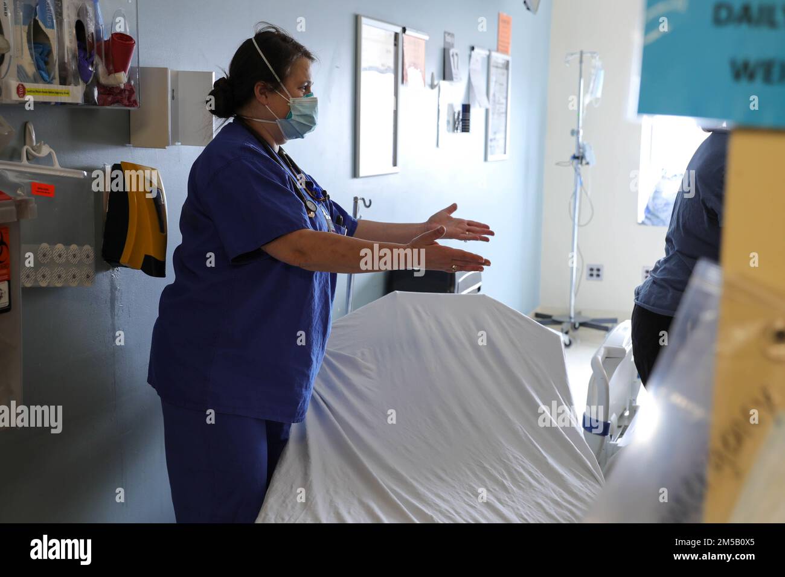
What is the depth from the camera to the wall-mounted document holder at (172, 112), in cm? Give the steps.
Edge pixels: (129, 116), (213, 116)
Actual size parallel to the image plane ≈ 20.6 cm
Apparent size = 213 - 129 = 84 px
Focal length ≈ 760 px
Depth = focal length × actual size / apparent size = 760 × 20.6 / 84 = 186.4 cm
